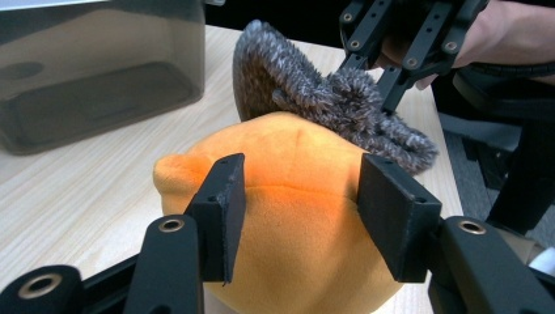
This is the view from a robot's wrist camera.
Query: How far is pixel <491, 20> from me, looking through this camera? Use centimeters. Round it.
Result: 21 cm
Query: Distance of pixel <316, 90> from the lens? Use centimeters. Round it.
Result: 14 cm
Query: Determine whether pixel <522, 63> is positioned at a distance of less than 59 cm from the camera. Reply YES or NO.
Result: YES
